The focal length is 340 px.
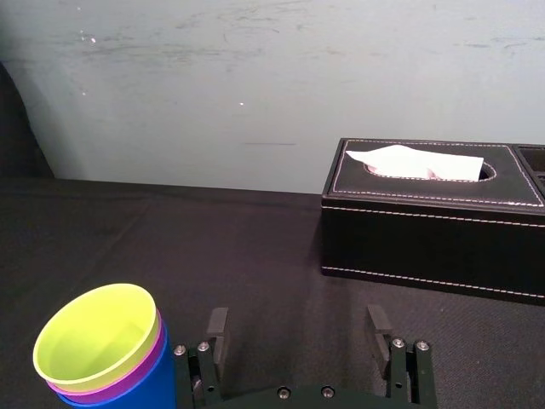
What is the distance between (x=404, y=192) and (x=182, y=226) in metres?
0.278

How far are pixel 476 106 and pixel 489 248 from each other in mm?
414

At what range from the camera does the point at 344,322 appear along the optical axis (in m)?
0.295

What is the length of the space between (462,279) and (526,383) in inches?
3.40

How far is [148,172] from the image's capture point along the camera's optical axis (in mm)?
882

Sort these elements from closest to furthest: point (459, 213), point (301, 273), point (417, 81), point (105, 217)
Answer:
point (459, 213)
point (301, 273)
point (105, 217)
point (417, 81)

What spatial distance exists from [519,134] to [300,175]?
41.8 cm

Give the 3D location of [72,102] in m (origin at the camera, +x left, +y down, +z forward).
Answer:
(0.500, -0.264, 0.818)

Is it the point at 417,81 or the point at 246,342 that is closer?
the point at 246,342

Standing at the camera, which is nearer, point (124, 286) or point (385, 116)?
point (124, 286)

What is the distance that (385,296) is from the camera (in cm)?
31.4

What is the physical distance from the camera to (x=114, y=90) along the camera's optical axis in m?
0.767

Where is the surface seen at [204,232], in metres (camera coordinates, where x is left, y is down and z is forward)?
(0.089, 0.028, 0.420)

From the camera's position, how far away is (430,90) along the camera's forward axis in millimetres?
586

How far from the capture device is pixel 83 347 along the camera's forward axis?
20.5 centimetres

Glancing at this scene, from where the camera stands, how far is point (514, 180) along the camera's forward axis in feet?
0.924

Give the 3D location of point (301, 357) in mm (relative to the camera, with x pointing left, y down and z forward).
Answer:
(-21, 120, 272)

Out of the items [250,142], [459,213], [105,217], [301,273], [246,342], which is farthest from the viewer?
[250,142]

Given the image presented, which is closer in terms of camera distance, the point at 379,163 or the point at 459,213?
the point at 459,213

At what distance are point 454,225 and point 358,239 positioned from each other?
7.9 cm

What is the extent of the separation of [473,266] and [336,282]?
121 millimetres

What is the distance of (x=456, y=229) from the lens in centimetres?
26.9

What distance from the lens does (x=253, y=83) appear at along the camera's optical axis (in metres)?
0.667
